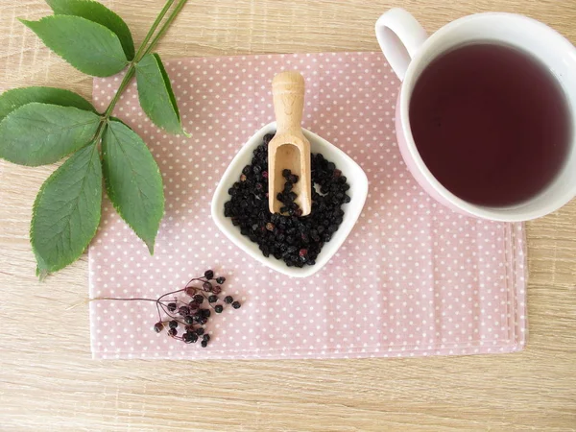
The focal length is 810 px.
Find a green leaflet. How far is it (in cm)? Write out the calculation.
Position in the image: (67, 211)
Edge pixels: (43, 277), (92, 144)
Size in pixels = √((92 - 43)² + (277 - 144)²) = 142 px
Actual size ≈ 7.2 cm
Distance = focal length · actual size / size in pixels = 810 · 7.2 / 142 = 41.1 cm
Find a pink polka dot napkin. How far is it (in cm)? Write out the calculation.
Position in the image: (362, 283)
Edge pixels: (105, 203), (523, 291)
Size in pixels = √((523 - 105)² + (291 - 203)²) = 427 px
Actual size ≈ 22.5 cm
Distance = focal length · actual size / size in pixels = 810 · 22.5 / 427 = 42.7 cm
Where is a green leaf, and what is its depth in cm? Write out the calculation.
Position in the image: (132, 180)
Edge pixels: (113, 120), (153, 252)
Size in pixels = √((153 - 113)² + (252 - 120)²) = 138 px
Actual size ≈ 7.0 cm
Distance = focal length · actual size / size in pixels = 810 · 7.0 / 138 = 41.1 cm
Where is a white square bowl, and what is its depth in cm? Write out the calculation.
Position in the image: (348, 208)
Edge pixels: (211, 210), (367, 193)
Size in pixels = √((367 - 211)² + (210 - 193)²) = 157 px
Actual size ≈ 7.9 cm
Distance = focal length · actual size / size in pixels = 810 · 7.9 / 157 = 40.8 cm
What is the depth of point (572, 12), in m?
0.424
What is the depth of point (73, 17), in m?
0.399
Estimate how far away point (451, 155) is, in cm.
37.8
